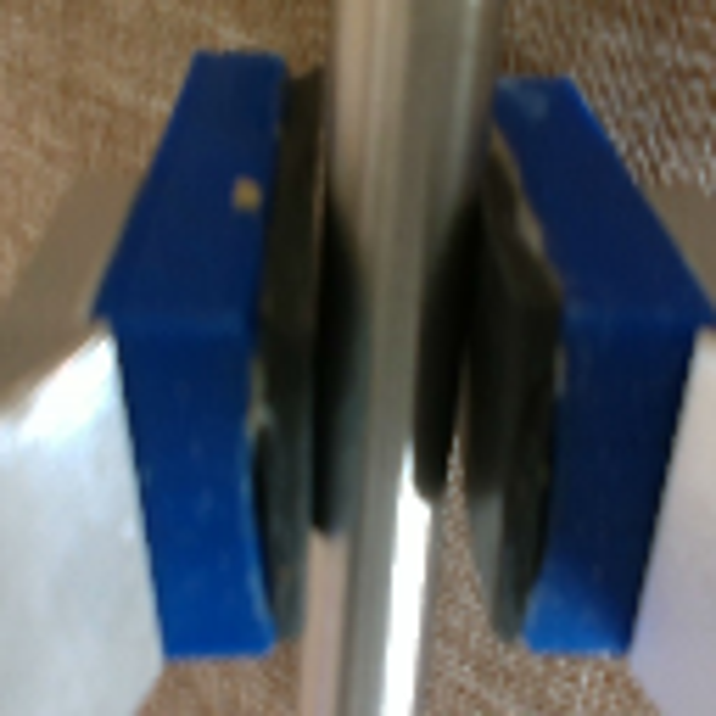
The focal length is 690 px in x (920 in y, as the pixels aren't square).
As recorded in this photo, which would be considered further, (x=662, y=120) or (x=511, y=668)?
(x=511, y=668)

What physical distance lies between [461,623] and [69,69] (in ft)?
0.833

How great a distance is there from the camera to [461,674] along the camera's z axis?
1.005 ft

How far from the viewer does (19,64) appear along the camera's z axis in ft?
1.032

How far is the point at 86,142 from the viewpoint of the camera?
12.65 inches

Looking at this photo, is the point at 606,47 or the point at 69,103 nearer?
the point at 606,47

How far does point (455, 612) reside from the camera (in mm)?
300

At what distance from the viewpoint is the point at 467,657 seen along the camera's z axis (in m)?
0.303

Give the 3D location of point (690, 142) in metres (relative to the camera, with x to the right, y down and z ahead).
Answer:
(0.099, -0.048, 0.209)

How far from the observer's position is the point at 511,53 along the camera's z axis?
8.79 inches

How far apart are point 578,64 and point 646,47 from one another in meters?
0.019

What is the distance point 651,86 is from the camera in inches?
8.22

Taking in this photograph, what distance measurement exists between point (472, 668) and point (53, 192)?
254mm

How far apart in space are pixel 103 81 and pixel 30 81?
0.116ft

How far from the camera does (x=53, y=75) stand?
12.42 inches

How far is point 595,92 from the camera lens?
21.6 cm

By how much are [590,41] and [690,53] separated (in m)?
0.028

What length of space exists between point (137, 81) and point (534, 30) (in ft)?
0.578

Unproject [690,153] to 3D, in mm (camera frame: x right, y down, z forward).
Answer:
(100, -46, 210)

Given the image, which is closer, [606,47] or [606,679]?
[606,47]

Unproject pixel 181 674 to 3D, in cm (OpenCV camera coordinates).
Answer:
(-15.3, 20.6, 60.3)
